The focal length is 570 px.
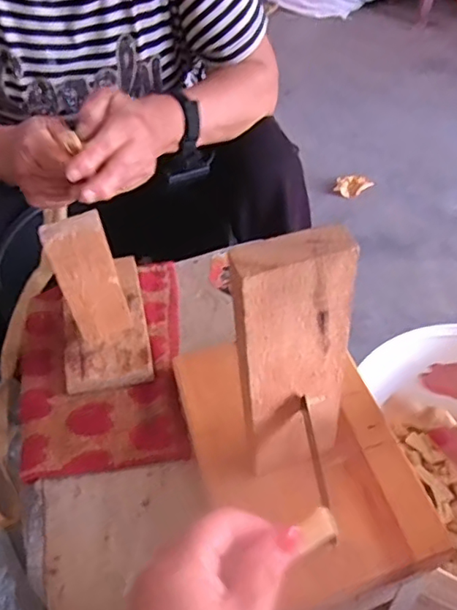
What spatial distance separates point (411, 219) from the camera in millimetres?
1258

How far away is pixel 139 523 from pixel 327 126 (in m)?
1.226

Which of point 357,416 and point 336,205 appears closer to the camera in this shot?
point 357,416

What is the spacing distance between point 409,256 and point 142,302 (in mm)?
776

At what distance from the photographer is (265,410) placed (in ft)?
1.082

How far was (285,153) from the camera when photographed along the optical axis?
0.720 m

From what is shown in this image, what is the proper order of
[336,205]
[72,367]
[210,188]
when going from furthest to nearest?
[336,205]
[210,188]
[72,367]

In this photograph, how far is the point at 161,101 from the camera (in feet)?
1.952

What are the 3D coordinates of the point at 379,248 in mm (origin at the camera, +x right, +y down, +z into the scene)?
(334, -125, 1242)

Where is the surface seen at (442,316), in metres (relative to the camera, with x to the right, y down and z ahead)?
(0.404, 0.021, 1.053)

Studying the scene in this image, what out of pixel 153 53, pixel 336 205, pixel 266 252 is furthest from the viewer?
pixel 336 205

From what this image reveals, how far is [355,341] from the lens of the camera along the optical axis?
106.2 centimetres

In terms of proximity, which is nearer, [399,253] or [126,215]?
[126,215]

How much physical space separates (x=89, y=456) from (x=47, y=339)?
0.134m

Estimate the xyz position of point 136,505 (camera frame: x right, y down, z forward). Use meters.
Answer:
(-0.066, 0.143, 0.405)

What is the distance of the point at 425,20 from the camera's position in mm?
1855

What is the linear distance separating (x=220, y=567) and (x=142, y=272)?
13.47 inches

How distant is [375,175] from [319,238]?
45.81 inches

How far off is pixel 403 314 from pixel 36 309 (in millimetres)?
738

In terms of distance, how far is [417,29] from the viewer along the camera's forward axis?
187.0 cm

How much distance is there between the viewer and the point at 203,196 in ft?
2.667

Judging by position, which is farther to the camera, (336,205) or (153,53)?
(336,205)

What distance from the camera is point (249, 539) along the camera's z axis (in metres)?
0.296
